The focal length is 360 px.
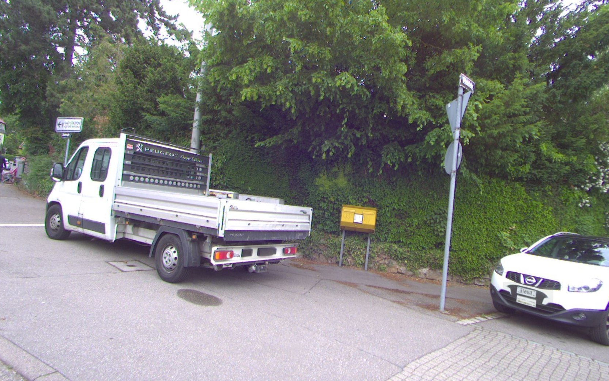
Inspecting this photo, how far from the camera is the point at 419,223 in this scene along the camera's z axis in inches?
343

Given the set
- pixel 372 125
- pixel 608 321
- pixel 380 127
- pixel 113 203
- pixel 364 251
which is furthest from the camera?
pixel 364 251

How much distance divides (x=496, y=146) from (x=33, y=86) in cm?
1891

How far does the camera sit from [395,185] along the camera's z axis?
8.83 meters

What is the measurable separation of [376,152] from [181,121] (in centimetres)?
546

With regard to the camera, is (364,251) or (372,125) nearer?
(372,125)

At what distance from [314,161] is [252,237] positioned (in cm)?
415

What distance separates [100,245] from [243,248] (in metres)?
4.20

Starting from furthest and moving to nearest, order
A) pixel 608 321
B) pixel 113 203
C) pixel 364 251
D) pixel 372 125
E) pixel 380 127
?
pixel 364 251 > pixel 380 127 > pixel 372 125 > pixel 113 203 > pixel 608 321

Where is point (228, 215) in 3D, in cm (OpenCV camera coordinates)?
(-102, 33, 488)

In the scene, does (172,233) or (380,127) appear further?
(380,127)

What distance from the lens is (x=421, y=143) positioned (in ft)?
27.9

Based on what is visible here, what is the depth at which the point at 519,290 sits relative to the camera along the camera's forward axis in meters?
5.55

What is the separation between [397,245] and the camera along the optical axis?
28.9 ft

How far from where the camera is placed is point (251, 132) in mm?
9520

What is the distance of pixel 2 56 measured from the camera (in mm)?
16634

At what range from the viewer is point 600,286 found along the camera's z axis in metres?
4.98

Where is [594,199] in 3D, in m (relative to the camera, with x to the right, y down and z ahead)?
(7.92, 0.23, 9.42)

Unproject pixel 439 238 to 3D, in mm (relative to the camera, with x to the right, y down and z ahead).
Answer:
(3340, 1137, 8671)

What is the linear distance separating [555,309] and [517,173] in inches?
162

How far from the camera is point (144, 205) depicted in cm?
597

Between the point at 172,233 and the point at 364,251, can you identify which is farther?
the point at 364,251

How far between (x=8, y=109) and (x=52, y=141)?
2.58 meters
